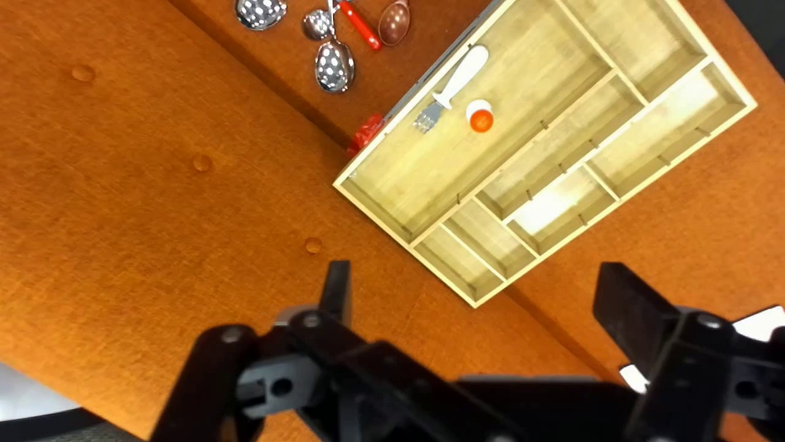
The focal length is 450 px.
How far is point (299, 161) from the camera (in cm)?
67.6
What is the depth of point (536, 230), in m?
0.685
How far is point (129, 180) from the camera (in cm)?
53.5
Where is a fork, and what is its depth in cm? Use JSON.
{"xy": [475, 59], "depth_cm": 56.5}
